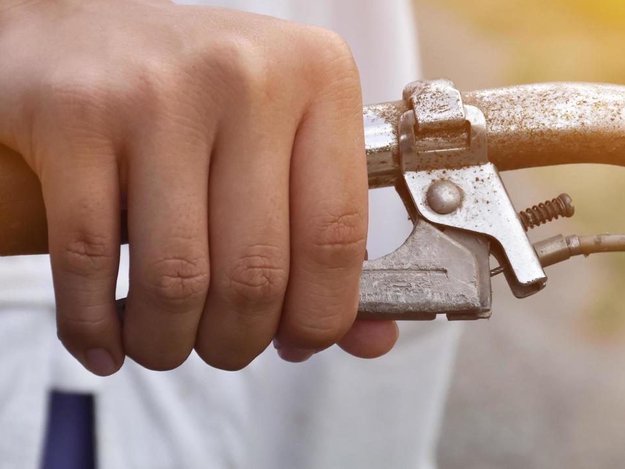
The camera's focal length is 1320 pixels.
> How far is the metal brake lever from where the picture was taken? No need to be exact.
Approx. 14in.
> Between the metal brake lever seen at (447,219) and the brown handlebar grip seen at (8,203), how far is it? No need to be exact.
Approx. 5in.
